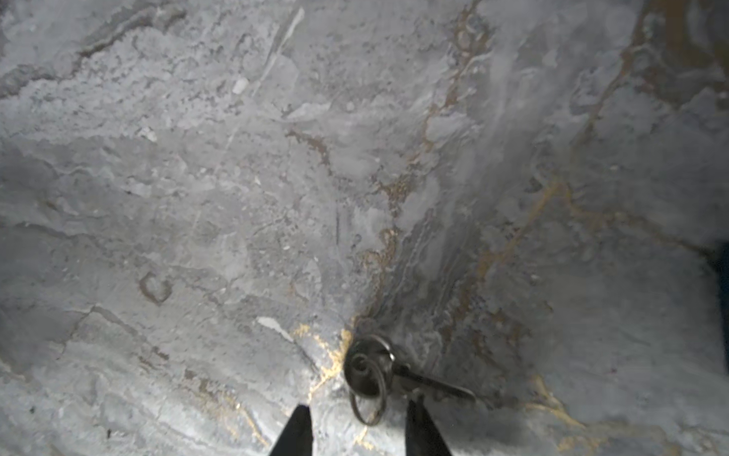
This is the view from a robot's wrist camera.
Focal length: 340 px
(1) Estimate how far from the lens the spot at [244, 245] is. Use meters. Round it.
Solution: approximately 0.12 m
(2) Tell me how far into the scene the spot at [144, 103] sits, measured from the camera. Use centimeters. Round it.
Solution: approximately 12 cm
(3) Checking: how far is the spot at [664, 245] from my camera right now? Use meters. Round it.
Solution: approximately 0.09 m
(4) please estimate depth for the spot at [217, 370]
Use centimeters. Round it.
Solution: approximately 13 cm
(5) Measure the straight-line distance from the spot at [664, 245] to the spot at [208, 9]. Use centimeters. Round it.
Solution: approximately 15 cm
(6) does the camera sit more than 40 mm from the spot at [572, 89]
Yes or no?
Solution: yes
